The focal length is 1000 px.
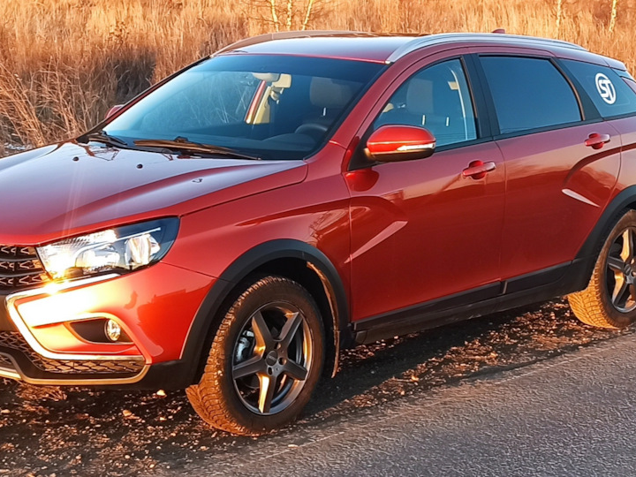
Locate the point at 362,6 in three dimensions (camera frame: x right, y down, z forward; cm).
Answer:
(83, -430, 1857)

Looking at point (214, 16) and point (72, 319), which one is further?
point (214, 16)

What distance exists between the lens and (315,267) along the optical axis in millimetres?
4325

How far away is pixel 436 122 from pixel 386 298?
97 centimetres

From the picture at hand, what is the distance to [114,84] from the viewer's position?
37.5 ft

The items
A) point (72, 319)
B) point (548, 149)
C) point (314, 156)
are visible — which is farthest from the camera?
point (548, 149)

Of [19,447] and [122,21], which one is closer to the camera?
[19,447]

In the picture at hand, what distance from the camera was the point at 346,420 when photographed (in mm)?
4480

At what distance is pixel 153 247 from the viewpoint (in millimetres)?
3864

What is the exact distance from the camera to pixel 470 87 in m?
5.28

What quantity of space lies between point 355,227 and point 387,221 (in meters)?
0.20

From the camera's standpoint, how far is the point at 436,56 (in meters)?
5.17

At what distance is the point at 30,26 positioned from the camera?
13.2m

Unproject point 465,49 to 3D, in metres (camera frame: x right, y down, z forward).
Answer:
(0.78, -1.00, 5.34)

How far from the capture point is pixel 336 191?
445 centimetres

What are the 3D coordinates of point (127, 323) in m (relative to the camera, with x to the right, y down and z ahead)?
(-0.72, 0.32, 3.79)

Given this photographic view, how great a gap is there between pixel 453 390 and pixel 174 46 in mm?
9109

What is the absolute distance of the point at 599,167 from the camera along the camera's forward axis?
19.0 feet

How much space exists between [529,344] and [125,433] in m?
2.51

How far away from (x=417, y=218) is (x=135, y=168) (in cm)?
134

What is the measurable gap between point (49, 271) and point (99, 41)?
372 inches

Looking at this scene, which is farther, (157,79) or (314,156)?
(157,79)

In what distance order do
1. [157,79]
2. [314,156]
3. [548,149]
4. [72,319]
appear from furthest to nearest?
1. [157,79]
2. [548,149]
3. [314,156]
4. [72,319]
